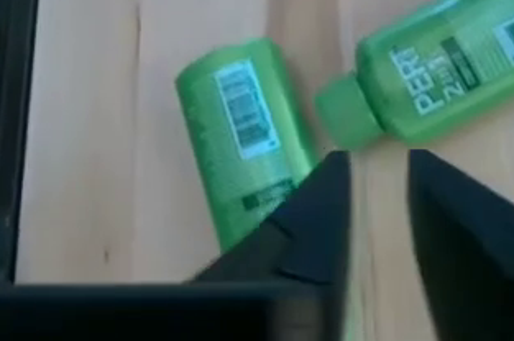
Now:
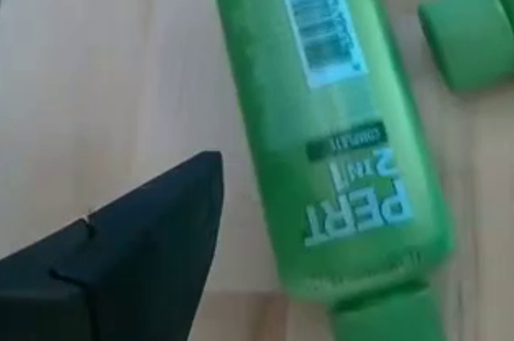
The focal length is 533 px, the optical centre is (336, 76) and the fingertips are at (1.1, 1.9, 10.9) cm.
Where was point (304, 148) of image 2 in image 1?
[241, 201]
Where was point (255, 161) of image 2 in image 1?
[211, 211]
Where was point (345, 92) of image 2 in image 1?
[265, 162]
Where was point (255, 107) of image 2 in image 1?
[208, 173]
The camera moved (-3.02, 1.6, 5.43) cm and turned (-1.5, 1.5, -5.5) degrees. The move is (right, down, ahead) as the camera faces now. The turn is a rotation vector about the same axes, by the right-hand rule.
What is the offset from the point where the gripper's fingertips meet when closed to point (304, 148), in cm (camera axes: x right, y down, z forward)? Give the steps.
Match in image 1: (241, 201)
Lens distortion: small
With the camera's turn undone = (241, 201) rotated by (1.5, -1.5, 5.5) degrees = (216, 177)
Shift in x = 216 - 304 = -88 px
Pixels from centre = 216 - 336 = -120 px
Depth = (focal length * move right - pixels from centre * move ahead) / shift = (533 * (-3.02) - (-120) * 5.43) / (-88) = (-1609.66 - (-651.6)) / (-88) = -958.06 / (-88) = 10.9 cm
Right of the camera = (x - centre x) * depth / focal length = (304 - 336) * 10.9 / 533 = -0.7 cm
Down from the camera = (y - centre y) * depth / focal length = (148 - 76) * 10.9 / 533 = 1.5 cm
From the fingertips = (right, down, depth) - fingertips = (-0.7, 1.5, 10.9) - (1.1, 1.9, 10.9) = (-1.8, -0.4, 0.0) cm
If I closed now, would that point be between the fingertips? yes
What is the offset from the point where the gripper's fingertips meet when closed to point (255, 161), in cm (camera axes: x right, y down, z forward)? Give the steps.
Match in image 1: (211, 211)
Lens distortion: small
With the camera's turn undone = (211, 211) rotated by (1.5, -1.5, 5.5) degrees = (185, 184)
Shift in x = 185 - 255 = -70 px
Pixels from centre = 185 - 336 = -151 px
Depth = (focal length * move right - pixels from centre * move ahead) / shift = (533 * (-3.02) - (-151) * 5.43) / (-70) = (-1609.66 - (-819.93)) / (-70) = -789.73 / (-70) = 11.3 cm
Right of the camera = (x - centre x) * depth / focal length = (255 - 336) * 11.3 / 533 = -1.7 cm
Down from the camera = (y - centre y) * depth / focal length = (161 - 76) * 11.3 / 533 = 1.8 cm
From the fingertips = (right, down, depth) - fingertips = (-1.7, 1.8, 11.3) - (1.1, 1.9, 10.9) = (-2.8, -0.1, 0.4) cm
If I closed now, would that point be between the fingertips? maybe
